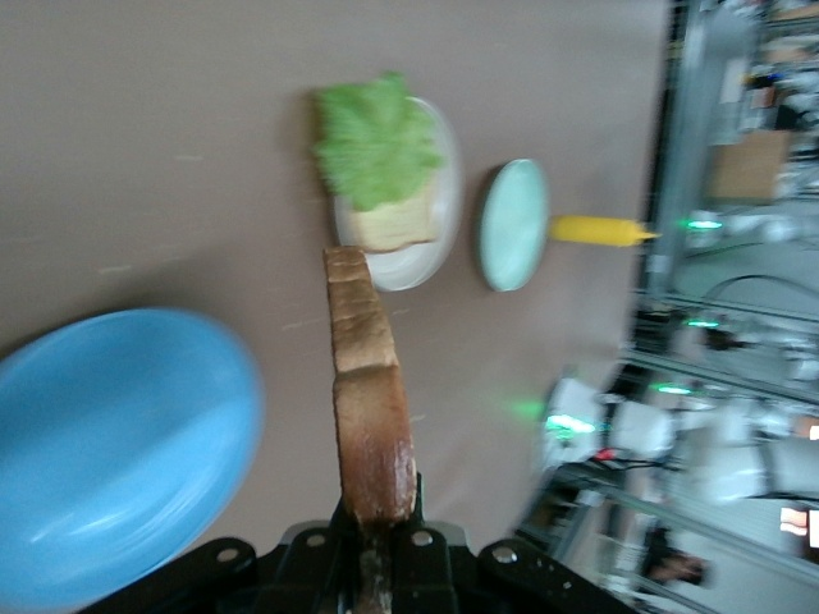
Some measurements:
Getting the blue plate at (115, 447) to the beige plate at (440, 196) means moving it which way on screen, right or left?

right

Does moving the beige plate at (440, 196) to where the slice at (364, 383) is mean moving it farther from the camera or closer to the camera?

closer

In the picture, is the blue plate at (115, 447) further left or further right than the slice at (364, 383)?

left

Toward the beige plate at (440, 196) in the image: is the blue plate at (115, 447) moved up or down?

up

Relative to where the beige plate at (440, 196) is, is the blue plate at (115, 447) farther from the lens or closer to it?

closer

